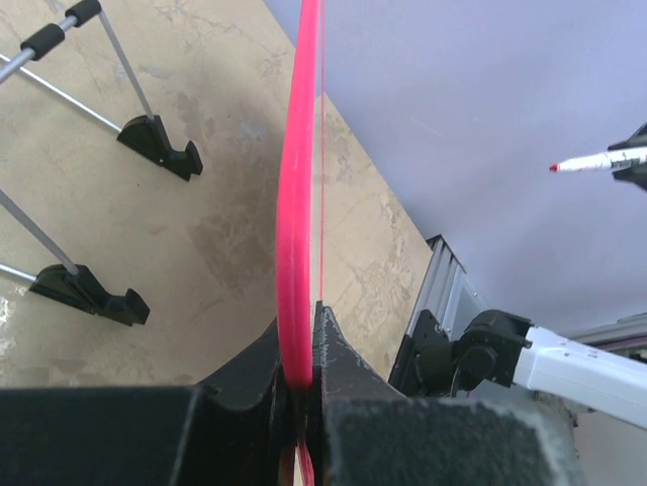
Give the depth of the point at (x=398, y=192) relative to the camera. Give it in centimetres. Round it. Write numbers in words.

Seventy-four centimetres

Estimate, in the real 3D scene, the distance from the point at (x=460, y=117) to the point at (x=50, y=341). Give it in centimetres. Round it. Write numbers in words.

Sixty centimetres

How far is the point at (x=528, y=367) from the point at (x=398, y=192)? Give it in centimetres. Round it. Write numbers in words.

Forty centimetres

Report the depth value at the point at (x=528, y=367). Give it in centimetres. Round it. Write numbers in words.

Forty-three centimetres

